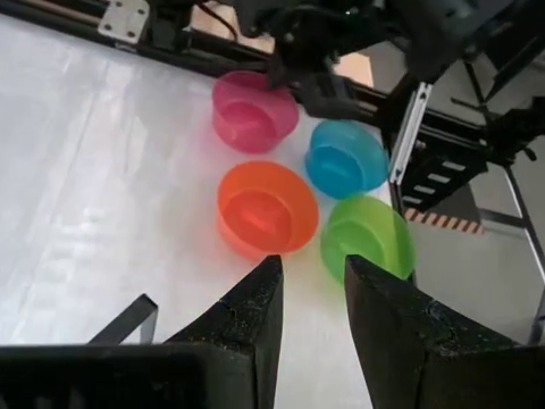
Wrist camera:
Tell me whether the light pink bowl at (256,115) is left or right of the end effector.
left
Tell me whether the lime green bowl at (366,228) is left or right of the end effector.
right
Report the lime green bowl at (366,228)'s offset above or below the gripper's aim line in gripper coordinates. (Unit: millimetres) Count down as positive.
142
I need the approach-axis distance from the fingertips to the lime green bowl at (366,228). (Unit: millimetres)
367
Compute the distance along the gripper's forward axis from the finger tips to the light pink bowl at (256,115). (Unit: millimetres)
440
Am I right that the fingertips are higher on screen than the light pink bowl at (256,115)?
no
